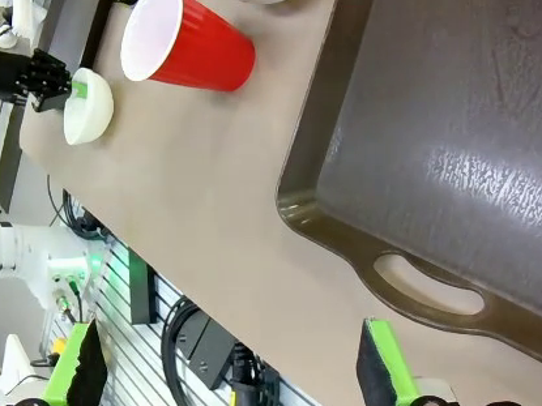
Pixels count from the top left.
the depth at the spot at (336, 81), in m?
Around 0.375 meters.
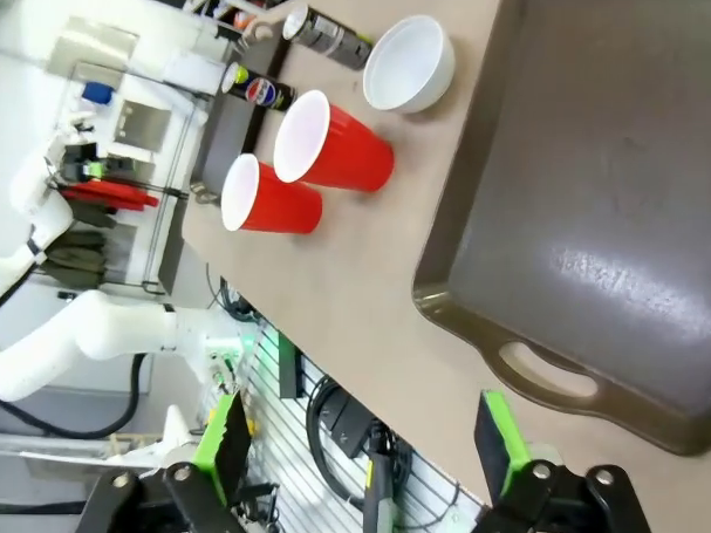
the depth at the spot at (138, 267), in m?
Around 3.794 meters.
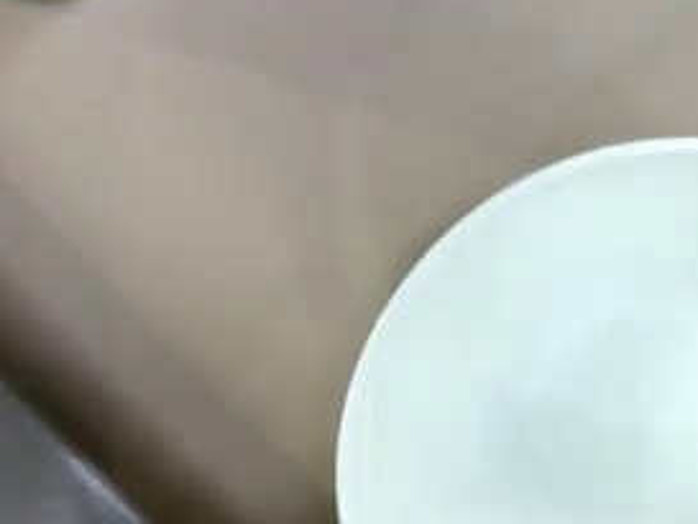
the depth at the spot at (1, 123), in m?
Around 0.180 meters.
